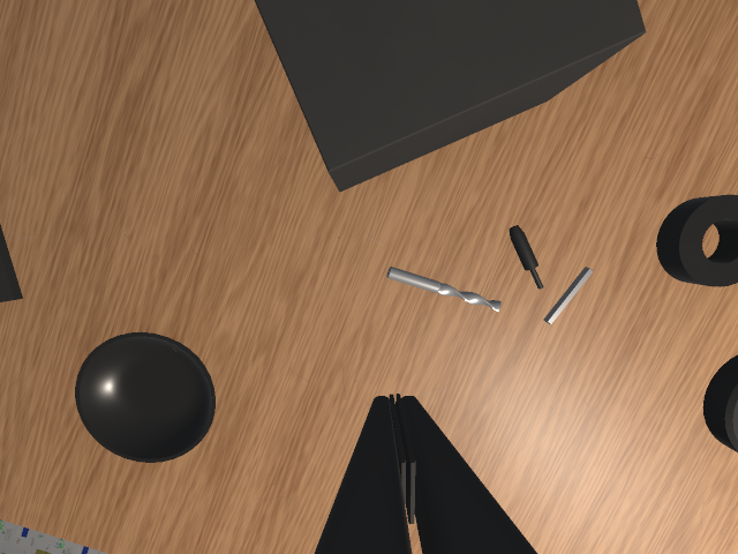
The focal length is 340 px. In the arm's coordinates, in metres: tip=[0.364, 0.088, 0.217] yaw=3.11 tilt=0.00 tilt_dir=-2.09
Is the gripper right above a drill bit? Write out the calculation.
Drill bit: at (439, 287)
Where the gripper would land: (375, 307)
Gap right in the image ≈ 0.048 m
Gap up in the image ≈ 0.017 m
Image right, in the arm's axes = (cos(yaw), sin(yaw)) = (cos(3.11), sin(3.11)) = (-1.000, 0.032)
Image up, in the arm's axes = (-sin(yaw), cos(yaw)) = (-0.032, -1.000)
Move = gap right · image right + gap up · image up = 0.048 · (-1.000, 0.032) + 0.017 · (-0.032, -1.000) = (-0.049, -0.015) m
New position = tip + move = (0.364, 0.088) + (-0.049, -0.015) = (0.315, 0.073) m
Distance to move = √((-0.049)² + (-0.015)²) = 0.051 m
Lined up (within 0.02 m)? 0.051 ≥ 0.02, so no
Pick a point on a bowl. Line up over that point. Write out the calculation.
Bowl: at (145, 397)
Where the gripper would land: (375, 307)
Gap right in the image ≈ -0.178 m
Gap up in the image ≈ -0.070 m
Image right, in the arm's axes = (cos(yaw), sin(yaw)) = (cos(3.11), sin(3.11)) = (-1.000, 0.032)
Image up, in the arm's axes = (-sin(yaw), cos(yaw)) = (-0.032, -1.000)
Move = gap right · image right + gap up · image up = -0.178 · (-1.000, 0.032) + (-0.070) · (-0.032, -1.000) = (0.180, 0.064) m
New position = tip + move = (0.364, 0.088) + (0.180, 0.064) = (0.544, 0.152) m
Distance to move = √(0.180² + 0.064²) = 0.191 m
Lined up before moving (within 0.02 m)? 0.191 ≥ 0.02, so no
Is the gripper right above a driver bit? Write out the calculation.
Driver bit: at (567, 296)
Where the gripper would land: (375, 307)
Gap right in the image ≈ 0.146 m
Gap up in the image ≈ 0.010 m
Image right, in the arm's axes = (cos(yaw), sin(yaw)) = (cos(3.11), sin(3.11)) = (-1.000, 0.032)
Image up, in the arm's axes = (-sin(yaw), cos(yaw)) = (-0.032, -1.000)
Move = gap right · image right + gap up · image up = 0.146 · (-1.000, 0.032) + 0.010 · (-0.032, -1.000) = (-0.146, -0.005) m
New position = tip + move = (0.364, 0.088) + (-0.146, -0.005) = (0.218, 0.083) m
Distance to move = √((-0.146)² + (-0.005)²) = 0.146 m
Lined up (within 0.02 m)? 0.146 ≥ 0.02, so no
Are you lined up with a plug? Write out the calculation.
Plug: at (525, 253)
Where the gripper would land: (375, 307)
Gap right in the image ≈ 0.109 m
Gap up in the image ≈ 0.042 m
Image right, in the arm's axes = (cos(yaw), sin(yaw)) = (cos(3.11), sin(3.11)) = (-1.000, 0.032)
Image up, in the arm's axes = (-sin(yaw), cos(yaw)) = (-0.032, -1.000)
Move = gap right · image right + gap up · image up = 0.109 · (-1.000, 0.032) + 0.042 · (-0.032, -1.000) = (-0.110, -0.039) m
New position = tip + move = (0.364, 0.088) + (-0.110, -0.039) = (0.254, 0.049) m
Distance to move = √((-0.110)² + (-0.039)²) = 0.117 m
Lined up (within 0.02 m)? 0.117 ≥ 0.02, so no
